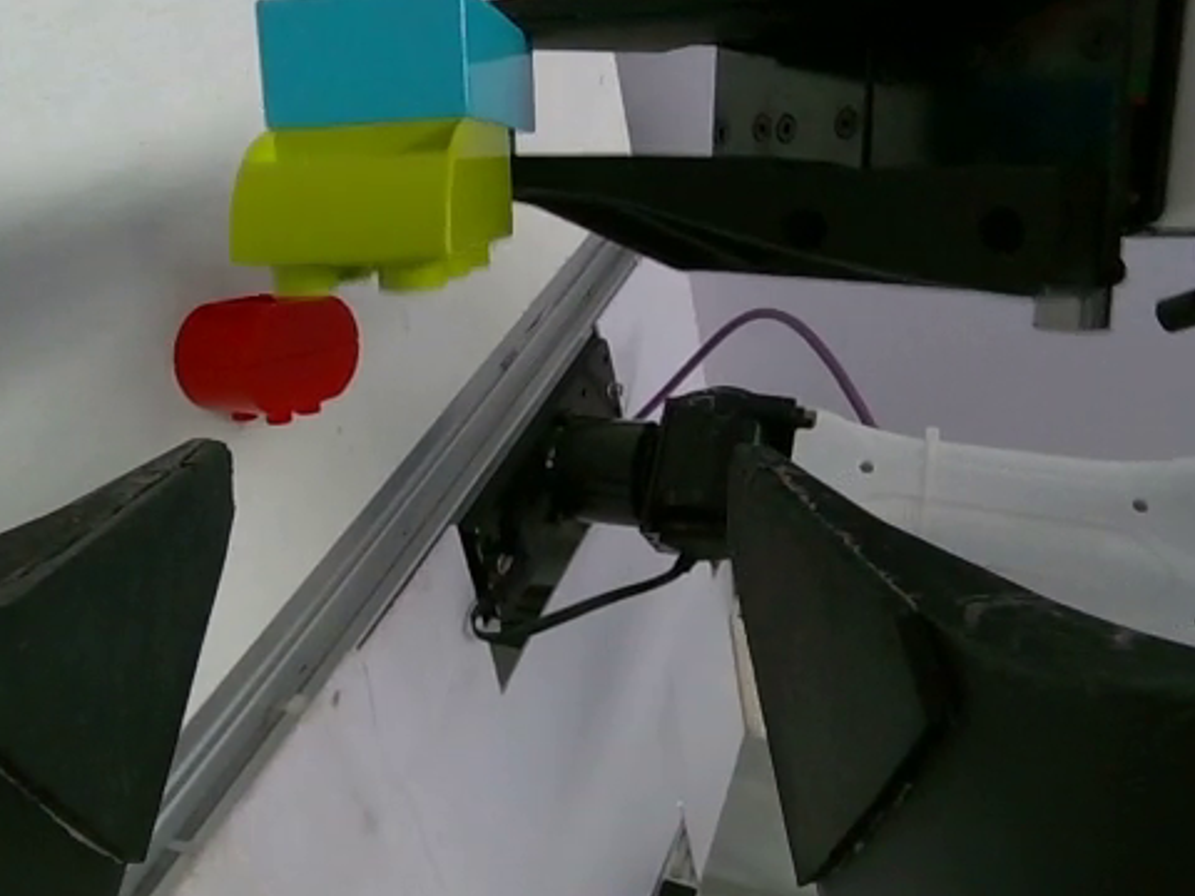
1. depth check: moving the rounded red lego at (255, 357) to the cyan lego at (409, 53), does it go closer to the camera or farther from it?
closer
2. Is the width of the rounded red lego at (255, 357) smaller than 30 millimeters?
No.
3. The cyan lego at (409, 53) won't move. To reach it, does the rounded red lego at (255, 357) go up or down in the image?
up
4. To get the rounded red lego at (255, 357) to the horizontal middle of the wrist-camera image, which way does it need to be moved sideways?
right
